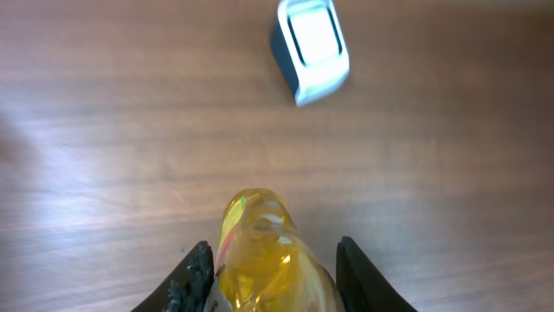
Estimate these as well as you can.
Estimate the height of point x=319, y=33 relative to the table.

0.079 meters

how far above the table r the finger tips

0.295 meters

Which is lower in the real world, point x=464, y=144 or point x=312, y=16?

point x=464, y=144

